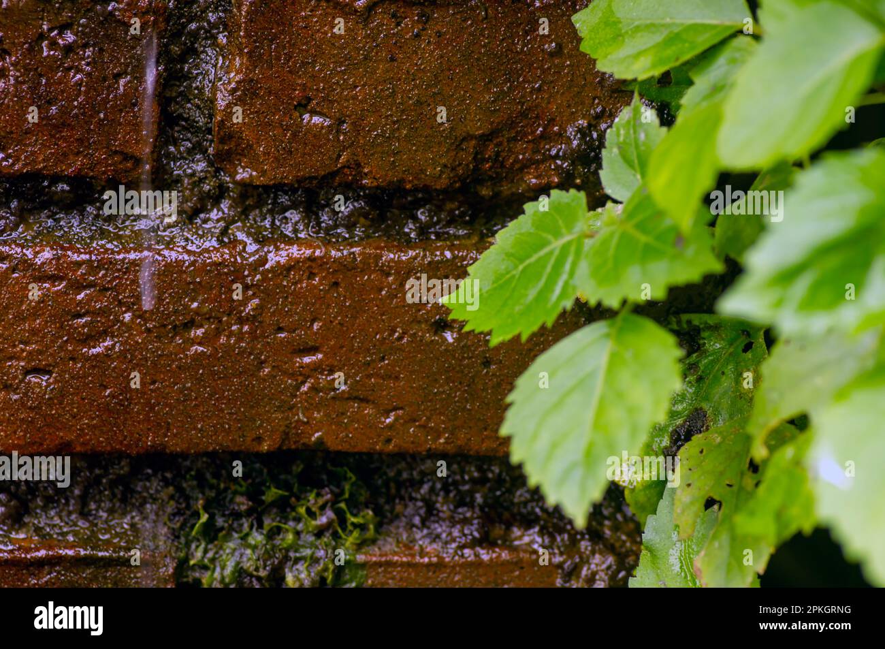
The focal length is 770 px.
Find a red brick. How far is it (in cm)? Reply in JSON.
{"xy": [459, 570], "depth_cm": 22.2}
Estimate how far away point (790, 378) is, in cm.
12.8
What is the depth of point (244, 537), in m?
0.223
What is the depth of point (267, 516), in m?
0.225
